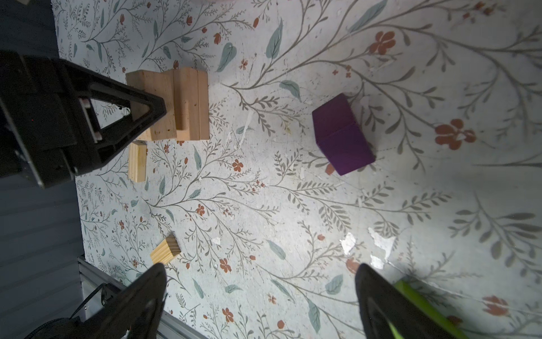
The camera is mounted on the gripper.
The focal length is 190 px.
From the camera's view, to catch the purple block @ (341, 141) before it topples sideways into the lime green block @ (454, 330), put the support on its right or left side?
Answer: right
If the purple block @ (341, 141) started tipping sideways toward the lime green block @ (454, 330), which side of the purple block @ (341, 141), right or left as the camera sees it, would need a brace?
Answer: right
